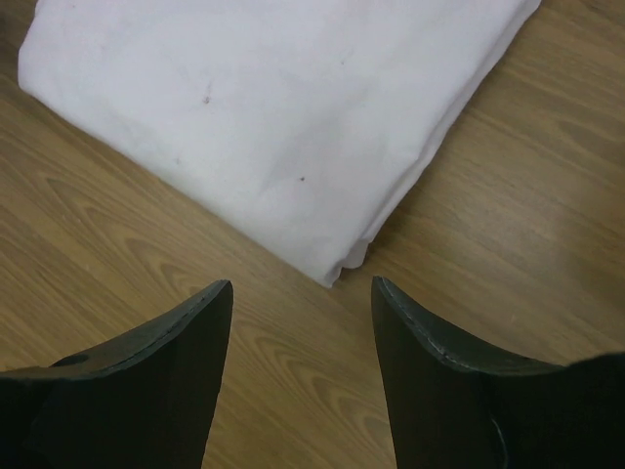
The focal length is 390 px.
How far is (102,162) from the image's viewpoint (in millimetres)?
293

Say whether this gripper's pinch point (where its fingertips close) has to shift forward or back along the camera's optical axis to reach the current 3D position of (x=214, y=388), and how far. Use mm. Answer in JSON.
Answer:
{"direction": "back", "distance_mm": 27}

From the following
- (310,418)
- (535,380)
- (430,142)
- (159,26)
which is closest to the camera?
(535,380)

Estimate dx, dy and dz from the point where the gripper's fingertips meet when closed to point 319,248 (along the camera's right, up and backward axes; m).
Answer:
(0.008, 0.013, -0.063)

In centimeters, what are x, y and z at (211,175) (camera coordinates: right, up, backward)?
(-6.0, 3.6, -22.5)

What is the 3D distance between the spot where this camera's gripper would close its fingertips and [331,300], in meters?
0.104

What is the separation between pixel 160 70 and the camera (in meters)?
0.232

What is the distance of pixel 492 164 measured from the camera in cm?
21.7

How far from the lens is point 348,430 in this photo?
0.829 ft

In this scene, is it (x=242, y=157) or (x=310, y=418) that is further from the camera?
(x=310, y=418)

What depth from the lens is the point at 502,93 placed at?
21.3cm

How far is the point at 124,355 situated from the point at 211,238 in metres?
0.198

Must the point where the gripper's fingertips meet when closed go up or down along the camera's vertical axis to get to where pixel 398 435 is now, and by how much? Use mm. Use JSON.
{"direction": "down", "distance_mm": 36}

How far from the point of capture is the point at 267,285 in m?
0.261

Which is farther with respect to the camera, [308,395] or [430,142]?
[308,395]

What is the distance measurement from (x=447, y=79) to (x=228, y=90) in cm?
12.1

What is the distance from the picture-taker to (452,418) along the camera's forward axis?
6.3 cm

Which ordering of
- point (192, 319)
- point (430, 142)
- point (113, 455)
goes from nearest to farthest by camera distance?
point (113, 455) < point (192, 319) < point (430, 142)

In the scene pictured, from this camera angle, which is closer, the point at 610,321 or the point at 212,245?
the point at 610,321

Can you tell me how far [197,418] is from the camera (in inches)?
4.14

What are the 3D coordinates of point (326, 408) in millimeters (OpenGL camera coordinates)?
(8, -114, -256)

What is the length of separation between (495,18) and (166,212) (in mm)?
236

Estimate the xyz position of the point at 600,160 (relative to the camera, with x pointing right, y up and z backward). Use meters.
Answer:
(0.151, 0.041, -0.202)

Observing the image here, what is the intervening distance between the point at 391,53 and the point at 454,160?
69 millimetres

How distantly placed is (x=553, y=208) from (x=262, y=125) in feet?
0.549

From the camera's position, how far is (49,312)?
31.9 centimetres

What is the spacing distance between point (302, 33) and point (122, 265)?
0.691ft
